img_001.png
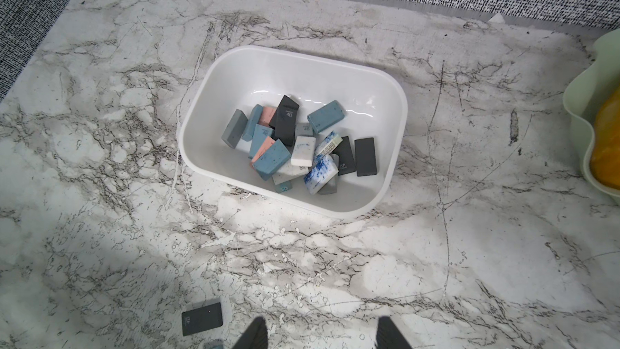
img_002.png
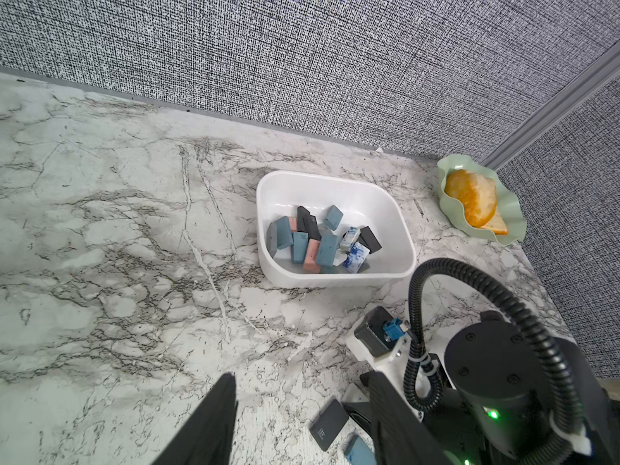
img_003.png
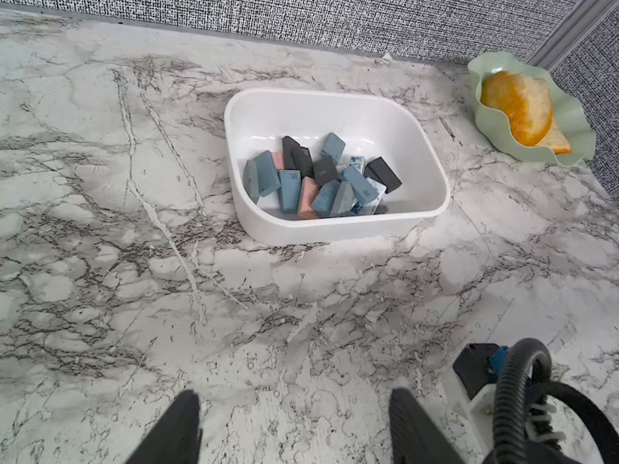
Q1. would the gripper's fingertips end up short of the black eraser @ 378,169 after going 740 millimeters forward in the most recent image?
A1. no

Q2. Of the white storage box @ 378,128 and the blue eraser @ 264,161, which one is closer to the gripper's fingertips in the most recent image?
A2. blue eraser

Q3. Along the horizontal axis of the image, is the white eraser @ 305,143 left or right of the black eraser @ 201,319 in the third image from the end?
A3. right

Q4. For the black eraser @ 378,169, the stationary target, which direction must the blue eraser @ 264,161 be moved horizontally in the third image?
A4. right

